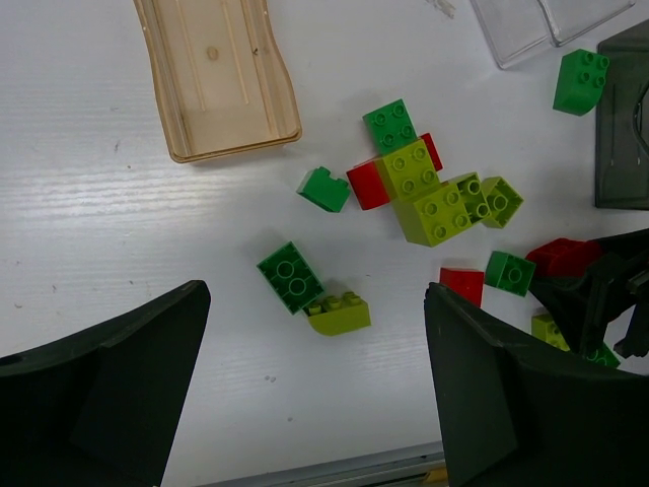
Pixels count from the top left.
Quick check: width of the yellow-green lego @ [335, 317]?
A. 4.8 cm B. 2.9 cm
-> B
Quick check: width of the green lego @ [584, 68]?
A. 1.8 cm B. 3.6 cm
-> B
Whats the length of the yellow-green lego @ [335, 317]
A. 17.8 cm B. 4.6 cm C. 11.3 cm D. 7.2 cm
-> B
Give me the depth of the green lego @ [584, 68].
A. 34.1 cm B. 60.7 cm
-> A
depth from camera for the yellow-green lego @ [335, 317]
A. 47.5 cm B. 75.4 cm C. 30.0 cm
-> C
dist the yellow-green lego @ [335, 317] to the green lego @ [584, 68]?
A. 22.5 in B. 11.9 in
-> B
